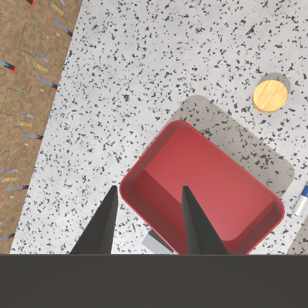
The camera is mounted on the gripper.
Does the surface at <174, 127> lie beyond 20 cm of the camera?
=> Yes
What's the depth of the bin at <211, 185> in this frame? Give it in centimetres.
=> 43.9 cm
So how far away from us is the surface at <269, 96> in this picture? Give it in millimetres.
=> 398 mm
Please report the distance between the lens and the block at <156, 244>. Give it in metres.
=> 0.431 m
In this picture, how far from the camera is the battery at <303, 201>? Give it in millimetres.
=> 389 mm
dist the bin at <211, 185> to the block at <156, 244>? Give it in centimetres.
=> 14.2 cm
